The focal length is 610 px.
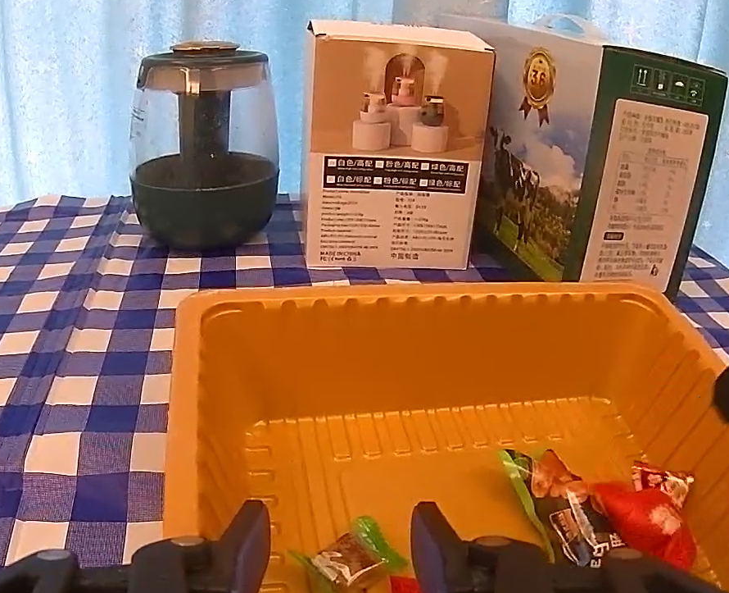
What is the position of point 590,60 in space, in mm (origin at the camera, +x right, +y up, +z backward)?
(150, 160, -367)

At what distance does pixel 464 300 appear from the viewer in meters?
0.314

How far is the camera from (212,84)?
455mm

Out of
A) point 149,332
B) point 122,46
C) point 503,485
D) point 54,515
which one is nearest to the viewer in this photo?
point 54,515

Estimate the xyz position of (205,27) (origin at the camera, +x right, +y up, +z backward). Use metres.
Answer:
(-0.190, 0.333, -0.680)

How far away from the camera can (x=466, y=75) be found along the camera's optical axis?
431mm

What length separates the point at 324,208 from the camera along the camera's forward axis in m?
0.468

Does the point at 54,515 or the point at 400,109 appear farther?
the point at 400,109

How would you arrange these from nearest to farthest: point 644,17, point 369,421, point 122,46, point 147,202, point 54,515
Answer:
point 54,515, point 369,421, point 147,202, point 644,17, point 122,46

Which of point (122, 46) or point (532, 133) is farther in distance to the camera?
point (122, 46)

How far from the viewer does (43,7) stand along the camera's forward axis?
67.4cm

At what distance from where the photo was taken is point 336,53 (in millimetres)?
415

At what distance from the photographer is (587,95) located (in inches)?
14.89

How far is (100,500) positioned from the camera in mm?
257

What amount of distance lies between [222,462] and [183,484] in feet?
0.144

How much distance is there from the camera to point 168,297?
42.8 centimetres

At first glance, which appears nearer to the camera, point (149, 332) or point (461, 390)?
point (461, 390)

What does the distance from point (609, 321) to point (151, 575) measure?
312 mm

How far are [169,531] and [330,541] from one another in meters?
0.095

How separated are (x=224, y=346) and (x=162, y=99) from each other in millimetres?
259

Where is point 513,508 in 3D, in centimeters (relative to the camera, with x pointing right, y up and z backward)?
(7.2, -10.0, -27.5)

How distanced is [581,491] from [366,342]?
0.426ft

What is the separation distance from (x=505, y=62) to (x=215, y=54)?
0.767 ft
